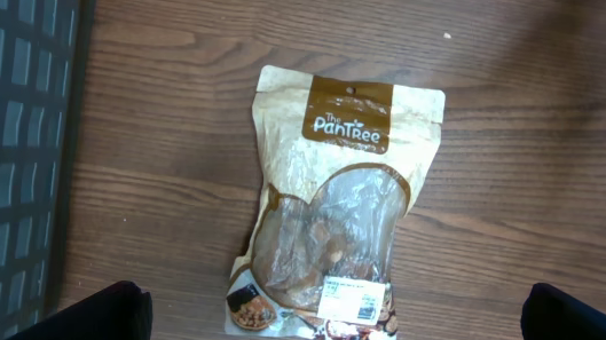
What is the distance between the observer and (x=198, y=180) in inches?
12.90

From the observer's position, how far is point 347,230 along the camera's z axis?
0.295 m

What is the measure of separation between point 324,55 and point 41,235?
10.11 inches

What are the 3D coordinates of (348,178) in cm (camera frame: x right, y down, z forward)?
(3.7, 0.6, 29.4)

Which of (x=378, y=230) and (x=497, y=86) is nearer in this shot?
(x=378, y=230)

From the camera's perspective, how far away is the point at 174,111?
32.7cm

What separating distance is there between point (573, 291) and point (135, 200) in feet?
1.329

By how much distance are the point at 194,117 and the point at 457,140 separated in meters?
0.233

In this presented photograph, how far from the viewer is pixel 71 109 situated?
0.313 m

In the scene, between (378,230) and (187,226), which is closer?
(378,230)

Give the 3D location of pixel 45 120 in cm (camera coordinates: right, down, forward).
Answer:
(-17.2, -3.3, 25.9)

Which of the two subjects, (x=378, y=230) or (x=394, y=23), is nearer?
(x=378, y=230)

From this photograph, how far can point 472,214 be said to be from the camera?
327mm

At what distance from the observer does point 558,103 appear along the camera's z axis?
32.6cm

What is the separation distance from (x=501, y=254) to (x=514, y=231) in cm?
2.5

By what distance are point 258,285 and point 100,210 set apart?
152mm

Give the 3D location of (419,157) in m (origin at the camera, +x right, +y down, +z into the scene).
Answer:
(0.097, -0.010, 0.302)

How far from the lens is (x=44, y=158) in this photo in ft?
0.864

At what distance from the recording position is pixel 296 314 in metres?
0.301

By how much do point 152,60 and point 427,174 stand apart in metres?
0.259

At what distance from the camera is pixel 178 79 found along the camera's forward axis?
1.072ft
